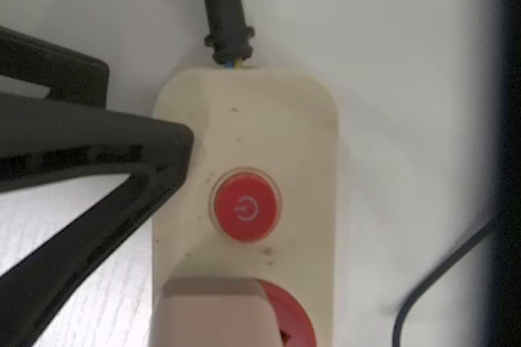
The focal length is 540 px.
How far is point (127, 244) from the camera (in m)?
0.166
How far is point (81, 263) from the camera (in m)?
0.115
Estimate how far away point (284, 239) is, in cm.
13.8
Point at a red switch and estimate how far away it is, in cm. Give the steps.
Position in the image: (244, 205)
Edges: (246, 170), (246, 242)
Apparent size = 242 - 170 = 72 px
Physical size ≈ 1.7 cm
Depth = focal length * physical size / apparent size = 540 * 1.7 / 72 = 12.8 cm
